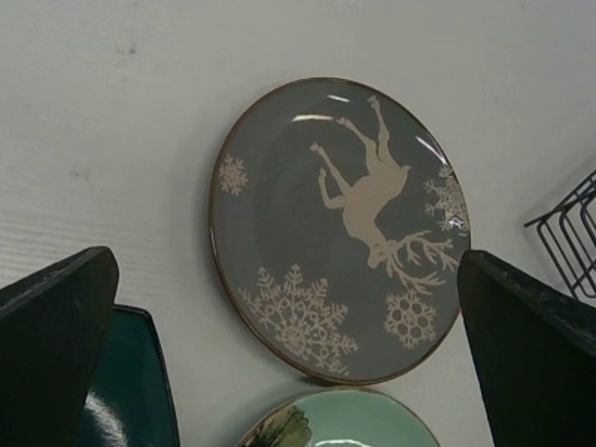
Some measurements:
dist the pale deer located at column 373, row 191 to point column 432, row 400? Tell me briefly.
Straight line: 15.7 cm.
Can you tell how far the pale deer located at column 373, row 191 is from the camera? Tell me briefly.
Roughly 43.2 cm from the viewpoint.
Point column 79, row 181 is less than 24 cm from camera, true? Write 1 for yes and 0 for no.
0
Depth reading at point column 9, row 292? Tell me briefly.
Close to 10.8 cm.
